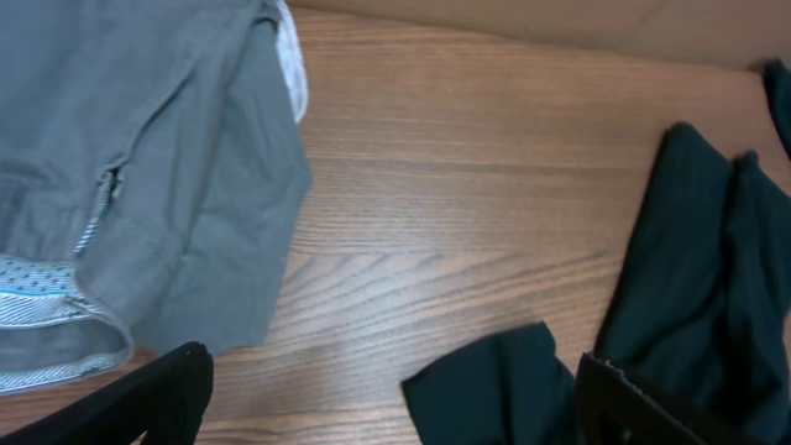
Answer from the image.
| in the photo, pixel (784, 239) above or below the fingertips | above |
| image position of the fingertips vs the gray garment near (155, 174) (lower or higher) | lower |
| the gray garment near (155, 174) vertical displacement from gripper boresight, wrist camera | up by 0.2 cm |
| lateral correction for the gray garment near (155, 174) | left by 12.8 cm |
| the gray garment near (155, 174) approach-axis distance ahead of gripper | 13.1 cm |
